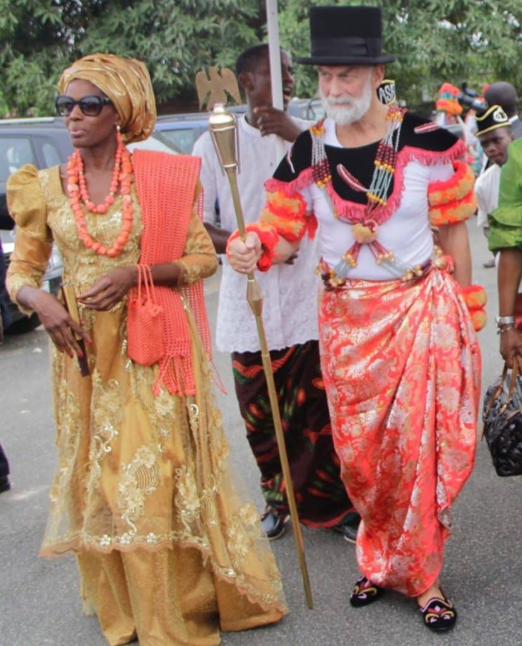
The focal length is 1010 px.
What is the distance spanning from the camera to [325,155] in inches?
139

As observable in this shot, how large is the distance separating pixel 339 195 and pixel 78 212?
0.89 meters

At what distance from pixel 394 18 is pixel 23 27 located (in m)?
6.07

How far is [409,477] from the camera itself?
348cm

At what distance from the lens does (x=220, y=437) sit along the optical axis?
3.52 meters

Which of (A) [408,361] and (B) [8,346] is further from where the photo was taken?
(B) [8,346]

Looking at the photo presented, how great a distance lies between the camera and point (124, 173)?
335cm

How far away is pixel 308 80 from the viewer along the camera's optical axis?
1658cm

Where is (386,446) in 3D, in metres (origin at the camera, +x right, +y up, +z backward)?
(0.44, -0.43, -3.52)

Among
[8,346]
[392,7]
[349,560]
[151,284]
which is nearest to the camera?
[151,284]

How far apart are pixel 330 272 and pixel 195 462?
2.69ft

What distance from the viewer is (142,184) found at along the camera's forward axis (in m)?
3.33

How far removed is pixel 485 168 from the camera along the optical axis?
6574 mm

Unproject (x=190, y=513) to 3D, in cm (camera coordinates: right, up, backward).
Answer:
(-24, -63, -336)

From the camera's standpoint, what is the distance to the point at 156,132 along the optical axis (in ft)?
37.8

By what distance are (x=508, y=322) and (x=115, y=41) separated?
11705 mm

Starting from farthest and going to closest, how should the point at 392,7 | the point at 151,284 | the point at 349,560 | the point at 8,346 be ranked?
the point at 392,7, the point at 8,346, the point at 349,560, the point at 151,284

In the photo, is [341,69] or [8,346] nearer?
[341,69]

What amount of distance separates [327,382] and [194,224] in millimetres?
755

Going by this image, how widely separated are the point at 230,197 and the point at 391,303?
39.1 inches

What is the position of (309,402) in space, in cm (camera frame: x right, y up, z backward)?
(20, -33, -426)

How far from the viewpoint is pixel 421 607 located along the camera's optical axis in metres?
3.58

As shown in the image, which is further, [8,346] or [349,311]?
[8,346]
